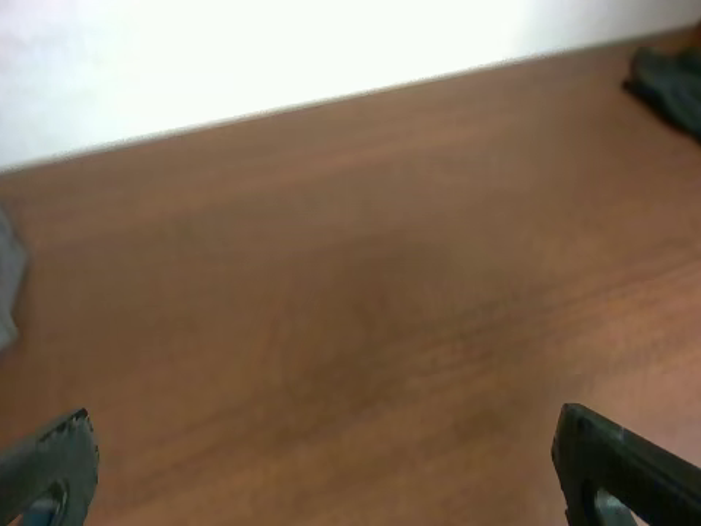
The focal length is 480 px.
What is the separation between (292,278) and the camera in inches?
17.60

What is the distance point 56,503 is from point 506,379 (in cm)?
36.4

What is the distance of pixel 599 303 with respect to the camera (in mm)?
450

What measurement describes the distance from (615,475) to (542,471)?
308 mm

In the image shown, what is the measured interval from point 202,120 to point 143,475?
0.428m

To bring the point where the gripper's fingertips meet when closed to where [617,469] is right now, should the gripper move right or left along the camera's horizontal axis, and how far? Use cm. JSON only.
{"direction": "right", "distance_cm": 4.8}

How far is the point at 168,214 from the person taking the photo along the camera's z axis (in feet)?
1.617

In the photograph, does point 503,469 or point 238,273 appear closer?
point 503,469

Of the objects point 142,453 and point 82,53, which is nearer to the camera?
point 142,453

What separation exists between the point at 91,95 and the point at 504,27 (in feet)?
1.862

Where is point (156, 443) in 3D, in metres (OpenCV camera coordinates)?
(-0.142, 0.132, 0.339)

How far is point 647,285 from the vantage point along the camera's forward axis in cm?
46.7

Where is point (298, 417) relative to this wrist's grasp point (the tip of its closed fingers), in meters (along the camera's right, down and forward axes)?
(-0.034, 0.084, 0.265)

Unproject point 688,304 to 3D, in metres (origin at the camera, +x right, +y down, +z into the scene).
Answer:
(0.317, 0.039, 0.455)

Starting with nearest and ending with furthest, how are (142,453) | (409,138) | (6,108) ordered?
(142,453) → (6,108) → (409,138)

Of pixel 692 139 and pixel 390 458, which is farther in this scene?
pixel 692 139

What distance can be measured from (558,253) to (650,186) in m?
0.181

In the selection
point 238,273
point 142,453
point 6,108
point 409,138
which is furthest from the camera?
point 409,138

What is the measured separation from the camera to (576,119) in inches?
25.81

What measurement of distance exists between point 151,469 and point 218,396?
0.224ft

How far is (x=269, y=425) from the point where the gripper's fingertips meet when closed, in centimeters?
27.9

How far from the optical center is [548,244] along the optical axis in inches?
19.51

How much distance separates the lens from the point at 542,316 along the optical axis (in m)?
0.436

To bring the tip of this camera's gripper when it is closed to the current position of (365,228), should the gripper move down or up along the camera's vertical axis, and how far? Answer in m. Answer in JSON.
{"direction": "up", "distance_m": 0.070}

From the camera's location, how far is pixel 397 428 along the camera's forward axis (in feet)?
1.179

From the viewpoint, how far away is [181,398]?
1.190ft

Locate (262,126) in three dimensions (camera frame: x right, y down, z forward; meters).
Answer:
(-0.114, -0.175, 0.605)
